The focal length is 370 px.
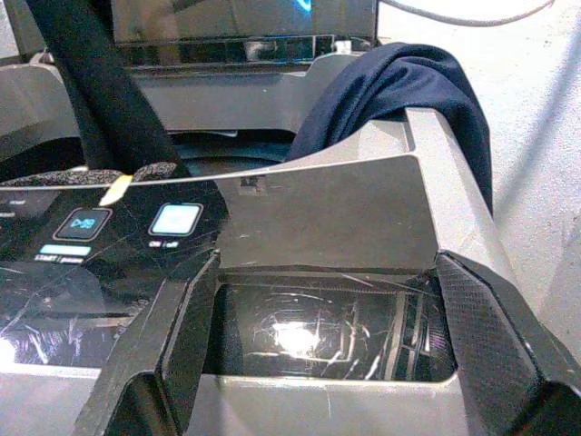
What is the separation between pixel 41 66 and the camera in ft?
1.41

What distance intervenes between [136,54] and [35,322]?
399 millimetres

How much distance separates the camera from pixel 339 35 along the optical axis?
0.37m

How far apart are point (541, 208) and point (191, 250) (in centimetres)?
56.0

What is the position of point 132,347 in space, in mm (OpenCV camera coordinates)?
(-30, 25, 69)

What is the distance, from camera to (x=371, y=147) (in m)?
0.18

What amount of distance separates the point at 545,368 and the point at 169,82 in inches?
17.05

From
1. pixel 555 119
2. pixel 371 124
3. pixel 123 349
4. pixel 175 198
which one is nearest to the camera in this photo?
pixel 123 349

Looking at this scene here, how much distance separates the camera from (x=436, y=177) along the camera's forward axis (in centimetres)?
14.3

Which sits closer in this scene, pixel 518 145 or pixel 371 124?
pixel 371 124

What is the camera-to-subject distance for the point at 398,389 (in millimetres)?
85

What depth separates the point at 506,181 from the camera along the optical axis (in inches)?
20.47

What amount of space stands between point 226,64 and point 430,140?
1.003ft

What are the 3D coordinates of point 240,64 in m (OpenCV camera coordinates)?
(-0.055, -0.164, 0.402)

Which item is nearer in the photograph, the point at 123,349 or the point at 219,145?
the point at 123,349

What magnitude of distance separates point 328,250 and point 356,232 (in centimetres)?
1.3

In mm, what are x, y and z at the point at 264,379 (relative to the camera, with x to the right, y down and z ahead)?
(-6, 42, 93)

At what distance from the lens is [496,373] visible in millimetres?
76

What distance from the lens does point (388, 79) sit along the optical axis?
8.31 inches

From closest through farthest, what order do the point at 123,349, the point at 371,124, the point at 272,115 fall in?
the point at 123,349
the point at 371,124
the point at 272,115

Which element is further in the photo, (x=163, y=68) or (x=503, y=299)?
(x=163, y=68)

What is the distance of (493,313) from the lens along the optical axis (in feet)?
0.25

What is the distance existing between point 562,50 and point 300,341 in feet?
1.79
